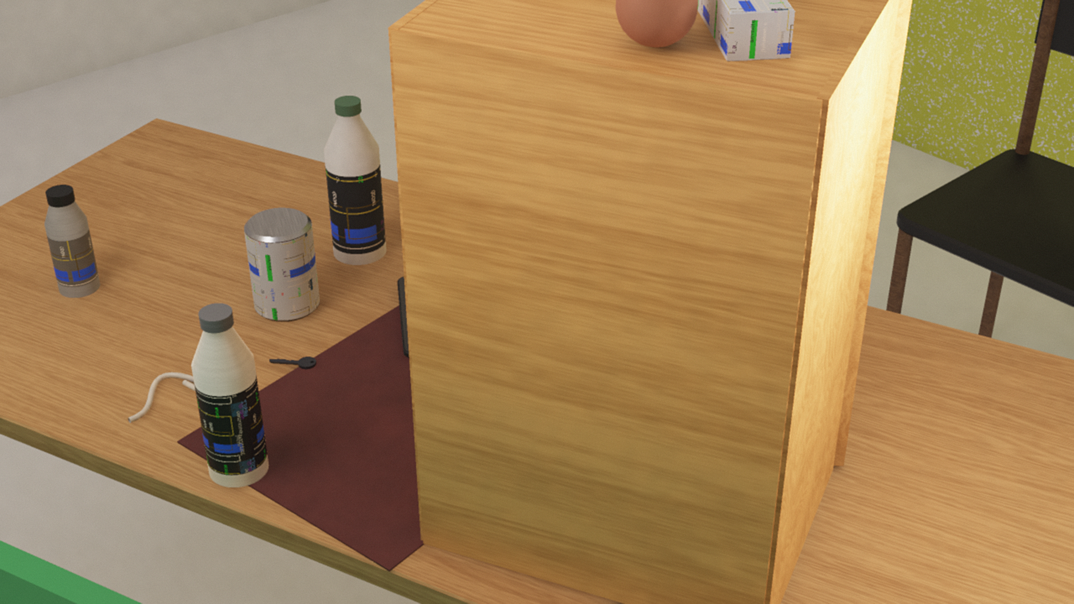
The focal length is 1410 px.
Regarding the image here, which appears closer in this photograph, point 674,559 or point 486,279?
point 486,279

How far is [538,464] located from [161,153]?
989 millimetres

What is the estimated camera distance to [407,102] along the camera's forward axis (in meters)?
1.039

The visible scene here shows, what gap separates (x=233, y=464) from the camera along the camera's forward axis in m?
1.330

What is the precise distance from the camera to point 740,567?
1.140 m

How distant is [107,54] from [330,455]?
10.644ft

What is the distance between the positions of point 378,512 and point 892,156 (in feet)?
9.104

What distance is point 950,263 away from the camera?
332.6 cm

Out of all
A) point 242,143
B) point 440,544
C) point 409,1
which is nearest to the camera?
point 440,544

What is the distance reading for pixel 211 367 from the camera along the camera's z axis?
4.184 ft

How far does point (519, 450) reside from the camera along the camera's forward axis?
117.2 centimetres

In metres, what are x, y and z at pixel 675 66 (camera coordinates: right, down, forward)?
(0.094, -0.159, 0.957)

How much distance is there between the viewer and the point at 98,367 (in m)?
1.516

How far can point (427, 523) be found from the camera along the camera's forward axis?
1.263 m

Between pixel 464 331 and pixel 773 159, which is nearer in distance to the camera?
pixel 773 159

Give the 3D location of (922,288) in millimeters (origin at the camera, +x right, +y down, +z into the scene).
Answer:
(882, -30, 3233)

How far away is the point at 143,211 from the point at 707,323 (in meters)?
1.003

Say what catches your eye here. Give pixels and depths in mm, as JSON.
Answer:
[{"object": "bottle", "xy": [354, 187], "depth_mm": 1635}]
